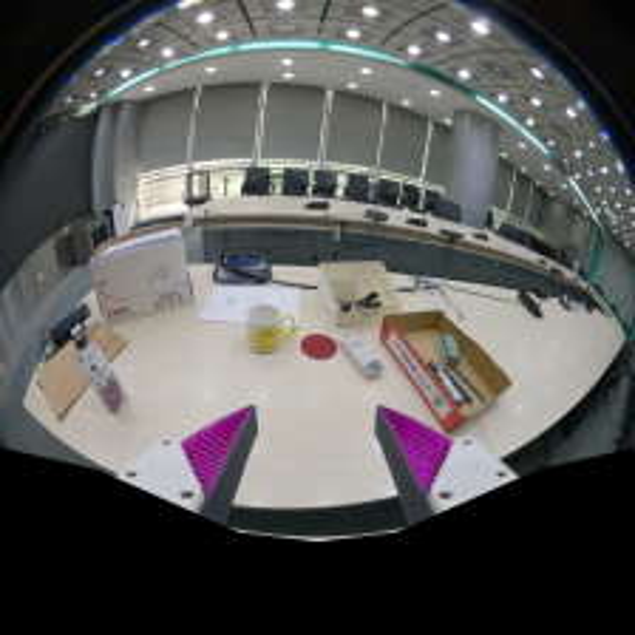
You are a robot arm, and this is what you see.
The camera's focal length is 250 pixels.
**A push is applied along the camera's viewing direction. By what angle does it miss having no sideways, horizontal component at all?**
54 degrees

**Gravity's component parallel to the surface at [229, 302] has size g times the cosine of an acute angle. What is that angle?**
89 degrees

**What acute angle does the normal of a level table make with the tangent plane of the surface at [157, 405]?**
90 degrees

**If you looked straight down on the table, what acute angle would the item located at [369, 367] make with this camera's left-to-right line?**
63 degrees

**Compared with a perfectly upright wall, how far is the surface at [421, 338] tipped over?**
87 degrees

